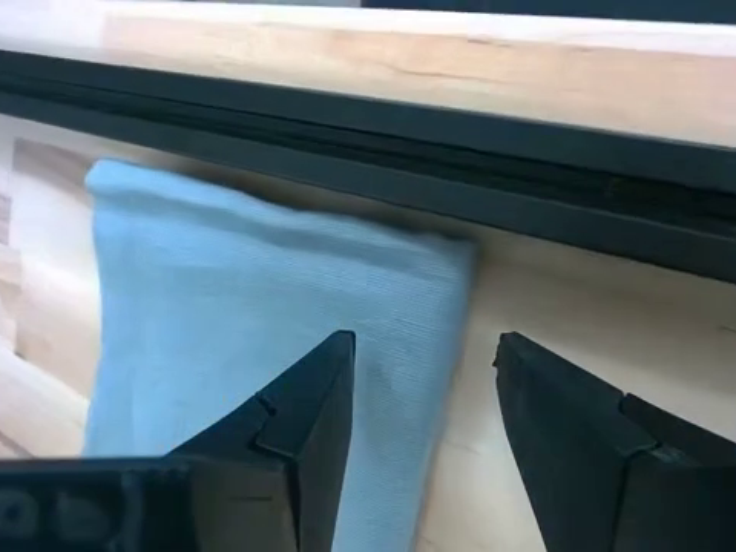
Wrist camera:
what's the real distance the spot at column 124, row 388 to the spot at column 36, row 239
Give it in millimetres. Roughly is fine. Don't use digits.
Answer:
seventy-six millimetres
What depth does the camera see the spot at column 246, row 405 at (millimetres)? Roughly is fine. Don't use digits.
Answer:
seventy-two millimetres
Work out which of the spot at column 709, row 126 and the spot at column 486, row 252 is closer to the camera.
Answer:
the spot at column 709, row 126
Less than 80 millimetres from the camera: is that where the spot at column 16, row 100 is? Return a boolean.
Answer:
false
